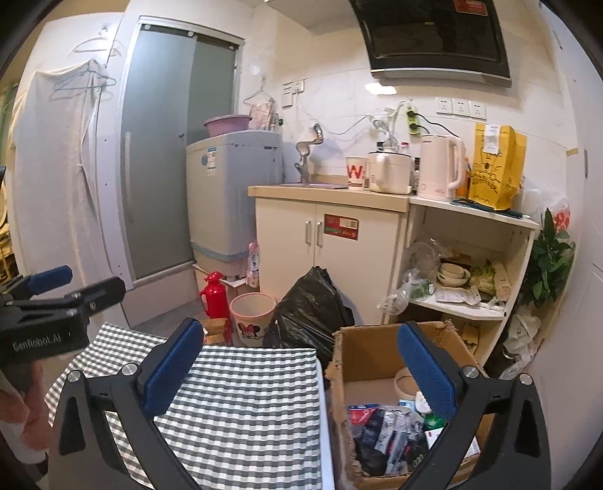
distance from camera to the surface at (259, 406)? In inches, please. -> 12.8 in
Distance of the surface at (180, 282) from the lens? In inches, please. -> 57.0 in
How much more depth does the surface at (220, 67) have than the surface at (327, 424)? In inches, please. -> 39.2 in
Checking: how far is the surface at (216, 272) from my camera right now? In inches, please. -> 45.5 in
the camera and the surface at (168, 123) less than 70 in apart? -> yes
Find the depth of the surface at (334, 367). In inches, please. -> 11.8 in
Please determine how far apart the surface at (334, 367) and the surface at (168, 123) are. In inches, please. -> 61.0 in
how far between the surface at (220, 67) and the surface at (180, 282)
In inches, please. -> 64.5 in
